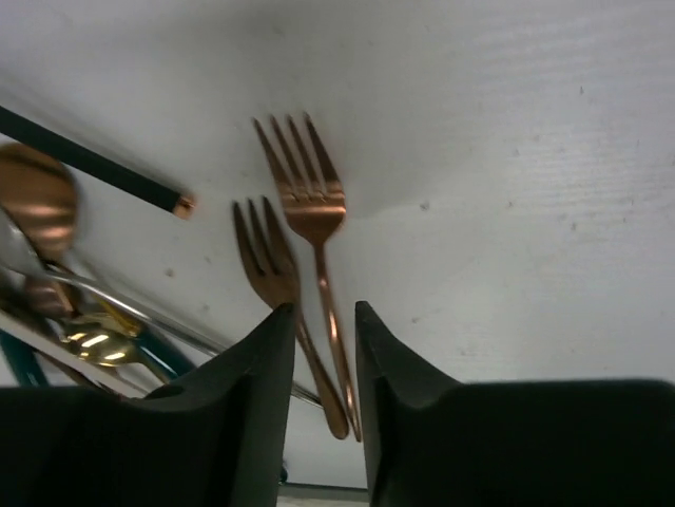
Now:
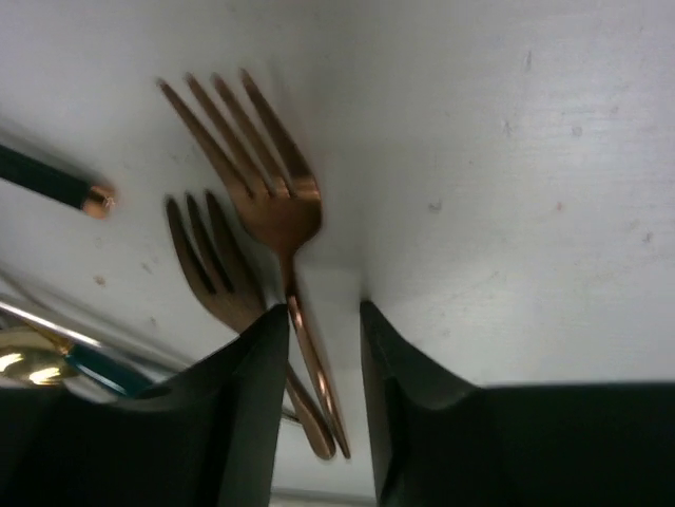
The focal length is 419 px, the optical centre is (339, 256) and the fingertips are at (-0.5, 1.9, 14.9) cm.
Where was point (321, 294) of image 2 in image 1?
[342, 277]
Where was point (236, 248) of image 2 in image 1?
[282, 239]
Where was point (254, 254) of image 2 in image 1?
[295, 244]
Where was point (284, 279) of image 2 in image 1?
[316, 264]
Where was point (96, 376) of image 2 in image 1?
[154, 357]
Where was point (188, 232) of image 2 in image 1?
[247, 228]
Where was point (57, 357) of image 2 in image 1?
[127, 340]
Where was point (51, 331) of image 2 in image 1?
[127, 315]
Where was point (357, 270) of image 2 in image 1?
[369, 257]
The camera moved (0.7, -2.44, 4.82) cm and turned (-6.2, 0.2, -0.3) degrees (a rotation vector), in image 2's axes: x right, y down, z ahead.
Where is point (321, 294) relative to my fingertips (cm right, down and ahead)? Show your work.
In image 1: (342, 277)
Lens distortion: small
With the camera's turn undone = (342, 277) rotated by (6.2, -0.2, 0.3) degrees = (341, 232)
Disparity in y = 232 - 294 = -62 px
Pixels from centre = 232 - 256 = -24 px
Depth = (focal length × move down - pixels from centre × move ahead) / disparity = (419 × (-2.44) - (-24) × 4.82) / (-62) = (-1022.36 - (-115.68)) / (-62) = -906.68 / (-62) = 14.6 cm
Right of the camera = (x - centre x) × depth / focal length = (321 - 339) × 14.6 / 419 = -0.6 cm
Down from the camera = (y - centre y) × depth / focal length = (294 - 256) × 14.6 / 419 = 1.3 cm
From the fingertips = (right, down, depth) - fingertips = (-0.6, 1.3, 14.6) - (-0.5, 1.9, 14.9) = (-0.1, -0.6, -0.3) cm
Would closing now pinch that exact spot? yes
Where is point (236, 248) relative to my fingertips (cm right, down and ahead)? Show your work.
In image 1: (282, 239)
Lens distortion: small
With the camera's turn undone = (282, 239) rotated by (6.2, -0.2, 0.3) degrees = (280, 193)
Disparity in y = 193 - 248 = -55 px
Pixels from centre = 193 - 256 = -63 px
Depth = (focal length × move down - pixels from centre × move ahead) / disparity = (419 × (-2.44) - (-63) × 4.82) / (-55) = (-1022.36 - (-303.66)) / (-55) = -718.7 / (-55) = 13.1 cm
Right of the camera = (x - centre x) × depth / focal length = (236 - 339) × 13.1 / 419 = -3.2 cm
Down from the camera = (y - centre y) × depth / focal length = (248 - 256) × 13.1 / 419 = -0.3 cm
From the fingertips = (right, down, depth) - fingertips = (-3.2, -0.3, 13.1) - (-0.5, 1.9, 14.9) = (-2.7, -2.2, -1.8) cm
Would closing now pinch that exact spot? no
